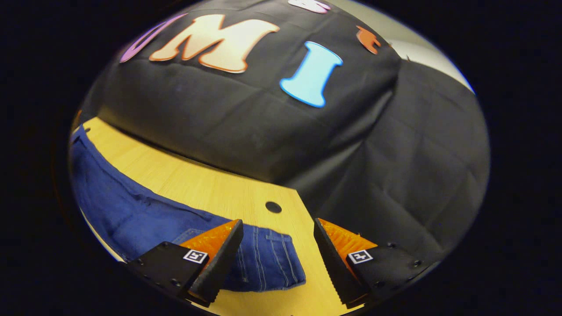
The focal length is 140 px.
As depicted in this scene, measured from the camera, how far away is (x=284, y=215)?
1.279ft

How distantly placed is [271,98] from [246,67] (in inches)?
5.27

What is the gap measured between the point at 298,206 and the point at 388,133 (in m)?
0.607

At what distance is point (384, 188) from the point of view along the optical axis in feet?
1.762

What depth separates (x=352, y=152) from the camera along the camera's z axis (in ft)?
2.096

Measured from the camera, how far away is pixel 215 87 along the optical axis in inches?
12.19

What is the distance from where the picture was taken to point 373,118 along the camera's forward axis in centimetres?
56.8

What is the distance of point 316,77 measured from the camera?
382 millimetres

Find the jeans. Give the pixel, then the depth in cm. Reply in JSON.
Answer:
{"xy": [263, 259], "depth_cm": 19.9}

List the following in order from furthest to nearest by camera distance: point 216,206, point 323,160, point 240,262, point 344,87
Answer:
1. point 323,160
2. point 344,87
3. point 216,206
4. point 240,262

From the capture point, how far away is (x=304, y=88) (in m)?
0.391

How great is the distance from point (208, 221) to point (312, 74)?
1.788 ft

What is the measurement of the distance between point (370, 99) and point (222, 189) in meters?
0.737

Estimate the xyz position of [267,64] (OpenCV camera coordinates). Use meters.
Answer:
(-0.041, -0.325, 0.318)

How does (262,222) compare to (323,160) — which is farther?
(323,160)

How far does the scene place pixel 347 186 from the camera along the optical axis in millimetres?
686

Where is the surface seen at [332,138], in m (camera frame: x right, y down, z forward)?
(0.210, -0.108, 0.542)

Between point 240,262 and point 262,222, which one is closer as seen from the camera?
point 240,262
